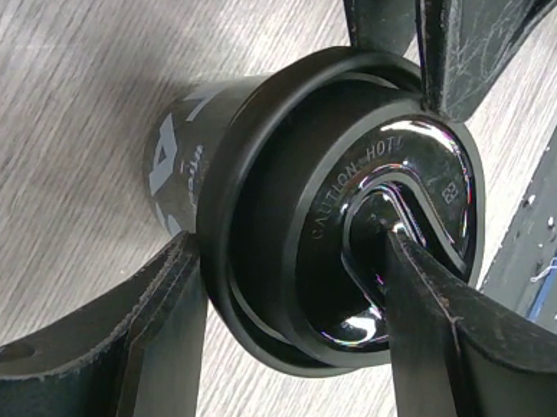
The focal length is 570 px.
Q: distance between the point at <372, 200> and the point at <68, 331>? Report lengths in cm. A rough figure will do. 7 centimetres
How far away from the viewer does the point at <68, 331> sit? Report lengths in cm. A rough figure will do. 8 centimetres
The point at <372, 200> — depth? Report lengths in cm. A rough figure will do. 13 centimetres
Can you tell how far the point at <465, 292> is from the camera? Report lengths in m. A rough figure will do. 0.10 metres
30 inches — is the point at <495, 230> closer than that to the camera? Yes
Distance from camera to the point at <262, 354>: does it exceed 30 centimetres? No
